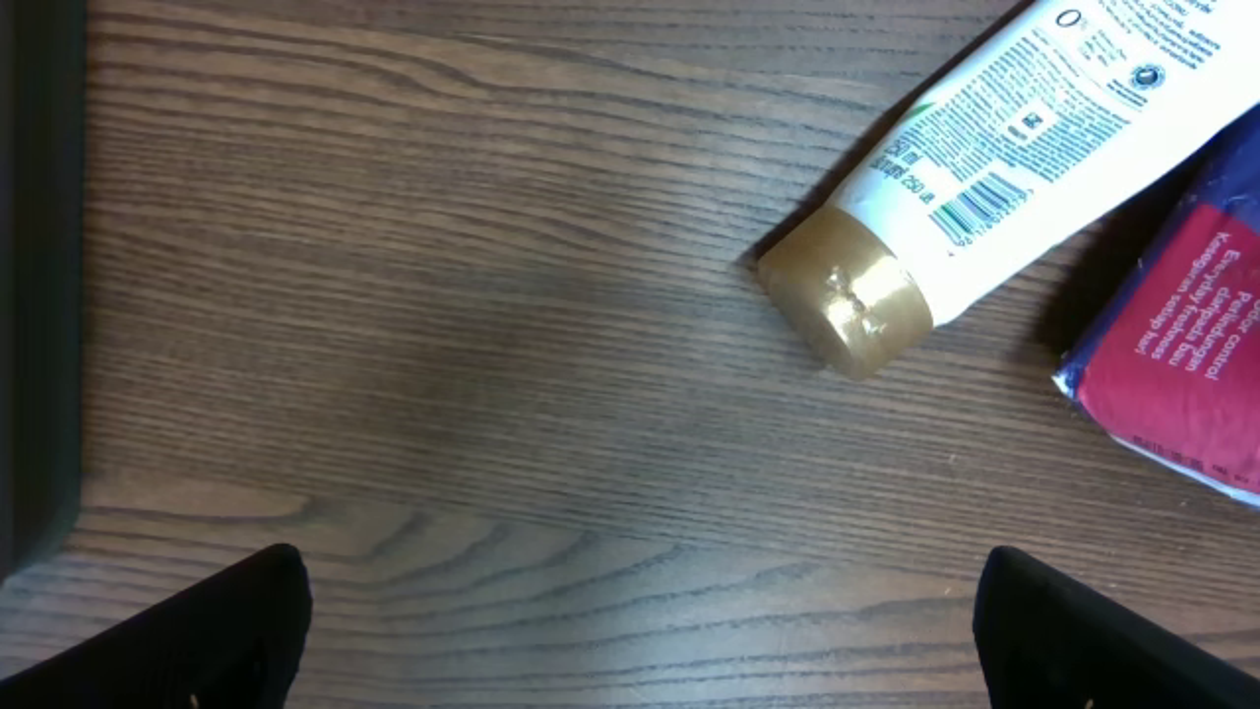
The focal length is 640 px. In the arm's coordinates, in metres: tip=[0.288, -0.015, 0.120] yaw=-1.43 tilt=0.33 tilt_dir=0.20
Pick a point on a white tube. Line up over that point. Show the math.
White tube: pixel (1109, 81)
Going straight down, the gripper lands at: (636, 405)
Error right in the picture ≈ 0.128 m
Error up in the picture ≈ 0.099 m
Picture right, in the arm's axes = (cos(yaw), sin(yaw)) = (cos(-1.43), sin(-1.43)) = (0.140, -0.990)
Picture up, in the arm's axes = (-sin(yaw), cos(yaw)) = (0.990, 0.140)
Move = error right × picture right + error up × picture up = 0.128 × (0.140, -0.990) + 0.099 × (0.990, 0.140) = (0.116, -0.113) m
New position = tip + move = (0.288, -0.015) + (0.116, -0.113) = (0.404, -0.128) m
Distance to move = √(0.116² + (-0.113)²) = 0.162 m
Already lined up (within 0.02 m)? 0.162 ≥ 0.02, so no
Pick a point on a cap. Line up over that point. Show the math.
Cap: pixel (841, 288)
Going straight down, the gripper lands at: (636, 405)
Error right in the picture ≈ 0.056 m
Error up in the picture ≈ 0.043 m
Picture right, in the arm's axes = (cos(yaw), sin(yaw)) = (cos(-1.43), sin(-1.43)) = (0.140, -0.990)
Picture up, in the arm's axes = (-sin(yaw), cos(yaw)) = (0.990, 0.140)
Move = error right × picture right + error up × picture up = 0.056 × (0.140, -0.990) + 0.043 × (0.990, 0.140) = (0.050, -0.049) m
New position = tip + move = (0.288, -0.015) + (0.050, -0.049) = (0.338, -0.064) m
Distance to move = √(0.050² + (-0.049)²) = 0.070 m
Already lined up (within 0.02 m)? 0.070 ≥ 0.02, so no
